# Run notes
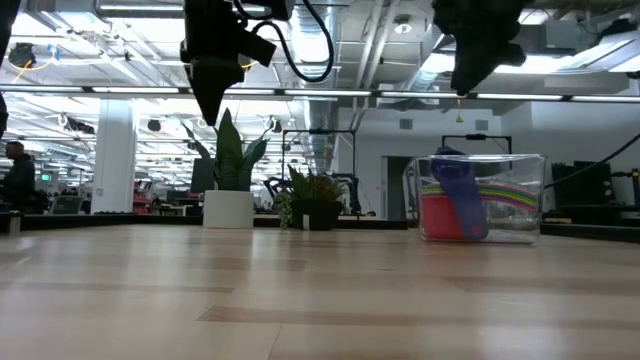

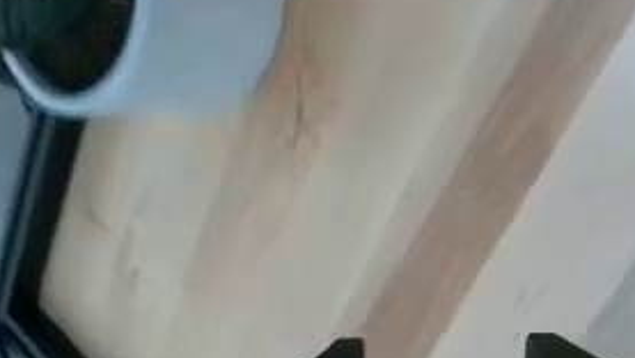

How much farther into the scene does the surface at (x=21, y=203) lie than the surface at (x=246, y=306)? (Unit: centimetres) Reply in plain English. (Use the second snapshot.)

Close to 7.8 cm.

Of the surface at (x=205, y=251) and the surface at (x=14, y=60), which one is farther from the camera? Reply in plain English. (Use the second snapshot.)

The more distant is the surface at (x=205, y=251).

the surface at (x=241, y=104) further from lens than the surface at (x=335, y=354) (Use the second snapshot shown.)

Yes.

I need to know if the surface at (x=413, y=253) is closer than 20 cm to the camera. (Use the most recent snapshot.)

No.

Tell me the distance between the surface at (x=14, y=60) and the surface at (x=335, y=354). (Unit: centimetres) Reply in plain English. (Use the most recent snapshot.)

That's roughly 26.0 cm.

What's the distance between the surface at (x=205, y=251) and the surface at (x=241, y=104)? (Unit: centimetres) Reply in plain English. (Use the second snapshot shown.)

About 7.6 cm.

